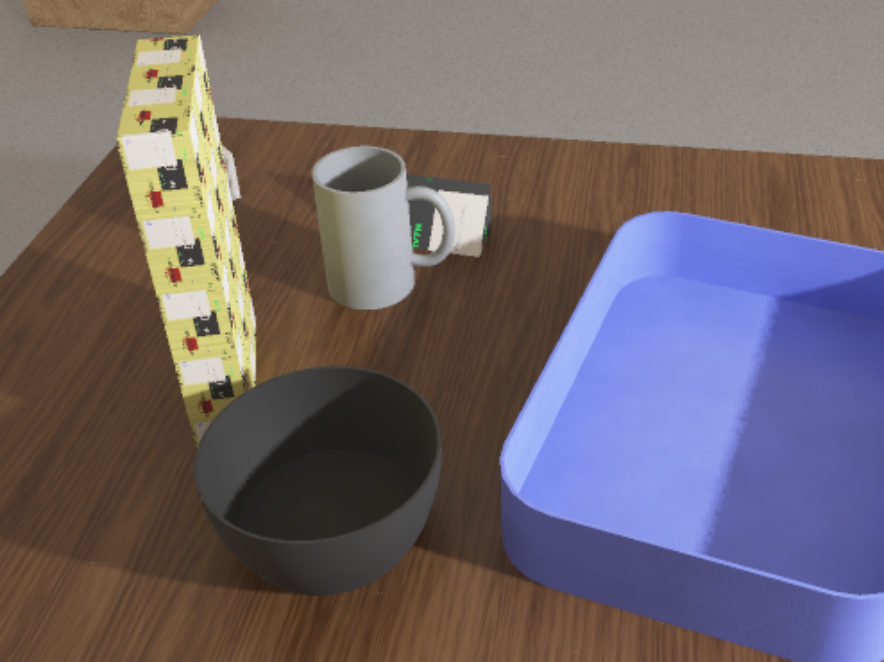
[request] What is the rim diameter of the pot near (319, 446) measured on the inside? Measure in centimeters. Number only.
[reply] 14.1
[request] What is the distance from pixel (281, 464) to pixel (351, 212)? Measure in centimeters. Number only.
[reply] 19.8
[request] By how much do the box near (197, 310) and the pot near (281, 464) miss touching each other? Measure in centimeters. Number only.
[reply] 2.0
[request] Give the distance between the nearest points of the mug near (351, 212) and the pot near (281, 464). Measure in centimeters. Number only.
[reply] 14.6
